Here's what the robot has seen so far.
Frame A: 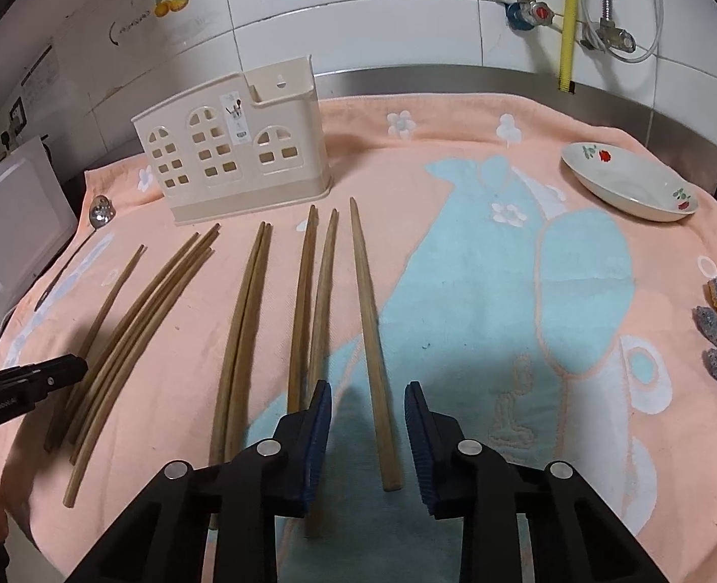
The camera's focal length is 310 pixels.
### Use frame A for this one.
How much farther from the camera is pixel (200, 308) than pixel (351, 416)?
6.9 cm

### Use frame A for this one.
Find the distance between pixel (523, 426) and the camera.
11.4 cm

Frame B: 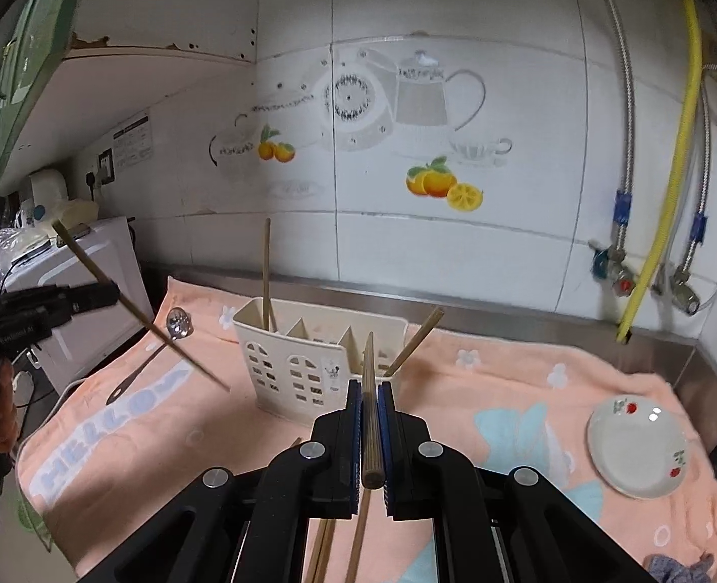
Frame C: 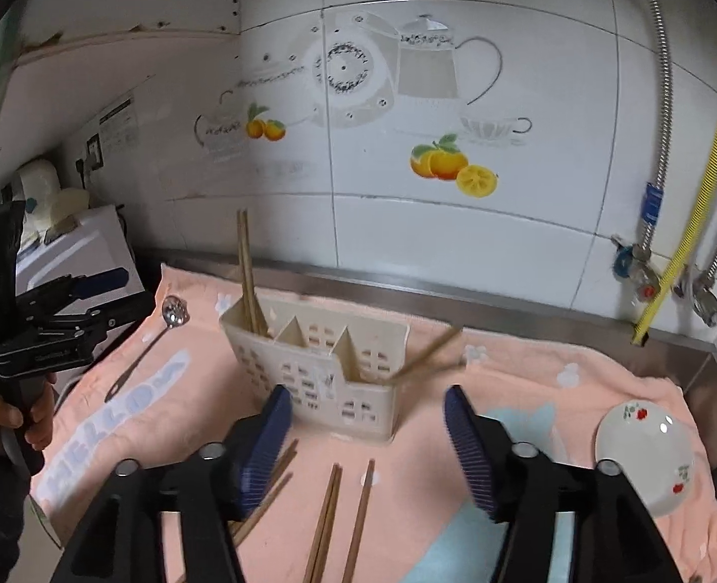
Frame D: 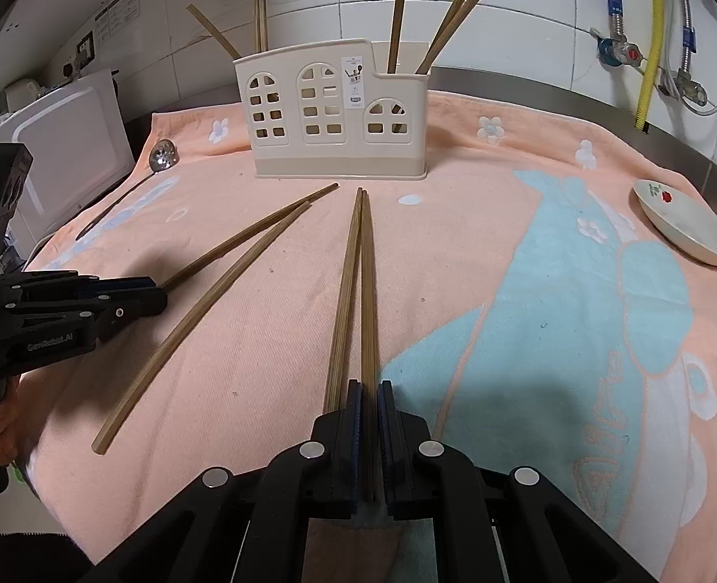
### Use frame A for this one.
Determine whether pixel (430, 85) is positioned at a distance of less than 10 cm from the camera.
no

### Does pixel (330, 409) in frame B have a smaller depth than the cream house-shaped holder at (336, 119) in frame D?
no

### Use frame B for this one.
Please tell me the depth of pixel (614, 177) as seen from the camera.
27.7 cm

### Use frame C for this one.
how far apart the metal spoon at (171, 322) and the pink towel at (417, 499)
52.6 cm

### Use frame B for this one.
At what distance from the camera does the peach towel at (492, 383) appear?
41.9 cm

